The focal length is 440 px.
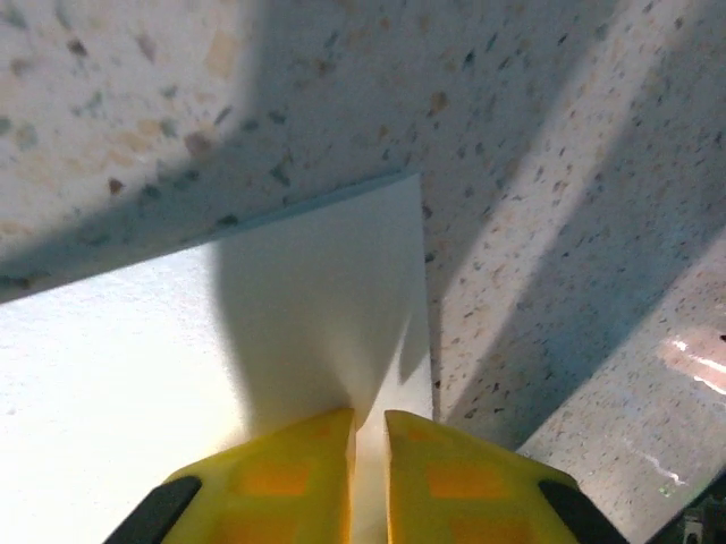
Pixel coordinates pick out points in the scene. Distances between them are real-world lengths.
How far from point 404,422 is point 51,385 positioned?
5.6cm

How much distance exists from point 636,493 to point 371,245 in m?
0.259

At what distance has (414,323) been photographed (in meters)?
0.091

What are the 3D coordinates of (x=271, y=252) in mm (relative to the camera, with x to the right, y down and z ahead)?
(-14, -3, 68)

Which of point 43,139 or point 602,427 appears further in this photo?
point 602,427

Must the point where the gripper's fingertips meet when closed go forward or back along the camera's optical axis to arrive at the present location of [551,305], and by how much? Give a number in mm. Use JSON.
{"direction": "forward", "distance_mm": 27}

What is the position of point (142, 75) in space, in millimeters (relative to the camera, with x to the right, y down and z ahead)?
(-26, -23, 52)

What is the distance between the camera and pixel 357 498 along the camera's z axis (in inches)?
4.23

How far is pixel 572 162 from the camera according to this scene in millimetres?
100

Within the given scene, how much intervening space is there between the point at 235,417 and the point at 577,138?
0.092 metres

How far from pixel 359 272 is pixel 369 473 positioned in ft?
0.179

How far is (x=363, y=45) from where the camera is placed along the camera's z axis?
6.5cm

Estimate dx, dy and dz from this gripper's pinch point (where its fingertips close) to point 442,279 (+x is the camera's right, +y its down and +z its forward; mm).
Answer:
(16, -33, 0)

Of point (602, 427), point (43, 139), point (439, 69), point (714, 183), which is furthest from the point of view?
point (602, 427)

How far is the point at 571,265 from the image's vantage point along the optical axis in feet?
0.383

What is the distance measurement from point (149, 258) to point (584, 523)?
0.218ft

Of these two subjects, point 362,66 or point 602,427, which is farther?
point 602,427

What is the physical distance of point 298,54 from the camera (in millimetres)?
61

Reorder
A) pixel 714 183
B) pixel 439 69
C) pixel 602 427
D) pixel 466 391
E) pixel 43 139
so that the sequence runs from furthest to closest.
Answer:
pixel 602 427, pixel 714 183, pixel 466 391, pixel 439 69, pixel 43 139

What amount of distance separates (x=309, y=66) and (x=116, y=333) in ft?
0.152

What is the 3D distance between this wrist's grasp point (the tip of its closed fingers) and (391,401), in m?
0.009

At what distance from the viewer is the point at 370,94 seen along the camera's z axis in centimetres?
6.8

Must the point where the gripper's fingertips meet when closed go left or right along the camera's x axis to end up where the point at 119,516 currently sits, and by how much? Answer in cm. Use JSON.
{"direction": "left", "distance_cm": 4.3}

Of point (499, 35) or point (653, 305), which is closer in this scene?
point (499, 35)

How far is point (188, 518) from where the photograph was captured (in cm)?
5.6

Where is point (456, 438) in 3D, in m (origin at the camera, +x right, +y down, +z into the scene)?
(0.016, 0.029, 0.076)

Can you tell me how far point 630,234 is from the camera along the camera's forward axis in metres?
0.127
